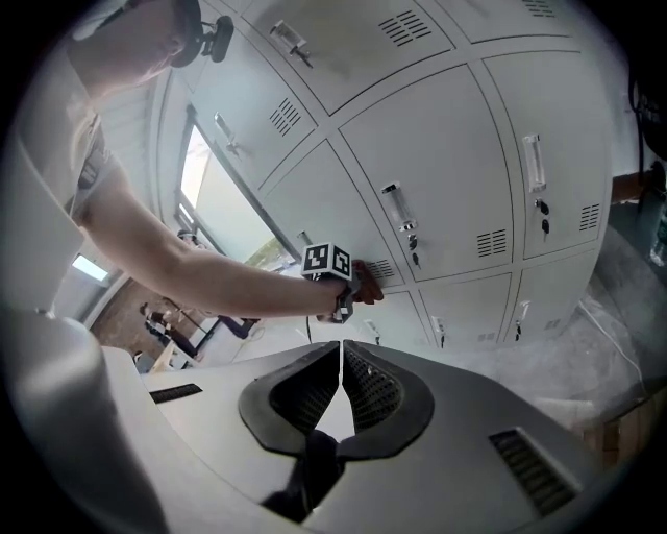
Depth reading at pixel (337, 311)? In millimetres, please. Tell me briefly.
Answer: Estimated at 309 mm.
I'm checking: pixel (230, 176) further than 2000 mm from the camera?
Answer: No
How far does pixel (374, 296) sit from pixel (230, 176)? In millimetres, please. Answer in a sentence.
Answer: I'd say 1644 mm.
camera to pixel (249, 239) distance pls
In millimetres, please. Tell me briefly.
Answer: 1868 mm.
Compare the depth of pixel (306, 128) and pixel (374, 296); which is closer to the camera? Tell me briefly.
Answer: Pixel (306, 128), by the look of it.
